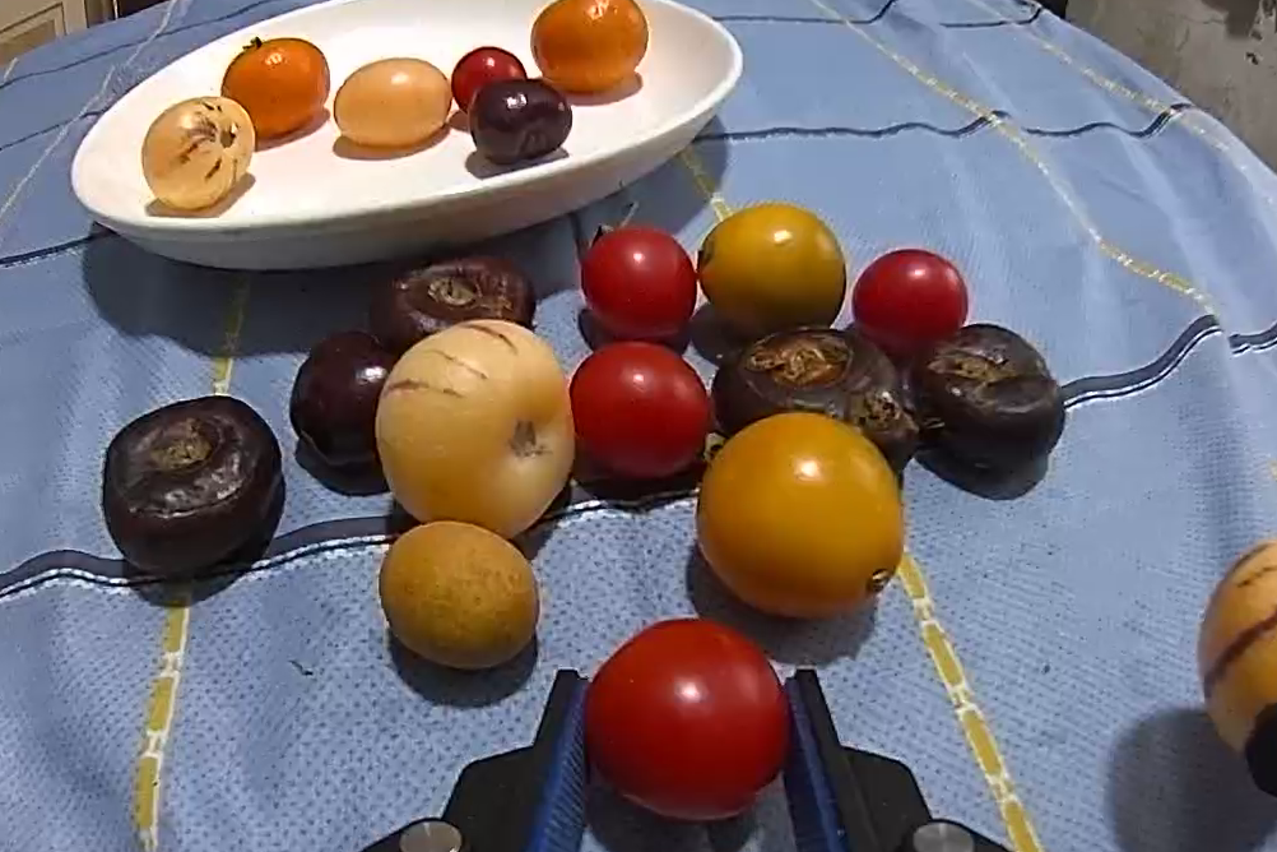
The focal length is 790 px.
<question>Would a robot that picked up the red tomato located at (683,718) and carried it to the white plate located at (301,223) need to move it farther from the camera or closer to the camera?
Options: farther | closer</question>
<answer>farther</answer>
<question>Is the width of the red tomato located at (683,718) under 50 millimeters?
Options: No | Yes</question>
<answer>Yes</answer>
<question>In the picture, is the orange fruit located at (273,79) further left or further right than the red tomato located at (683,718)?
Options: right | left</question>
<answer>left</answer>
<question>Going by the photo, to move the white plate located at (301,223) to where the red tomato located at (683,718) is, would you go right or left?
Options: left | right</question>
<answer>right</answer>
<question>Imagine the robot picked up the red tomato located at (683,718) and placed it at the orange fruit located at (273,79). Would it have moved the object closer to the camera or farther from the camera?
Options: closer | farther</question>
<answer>farther</answer>
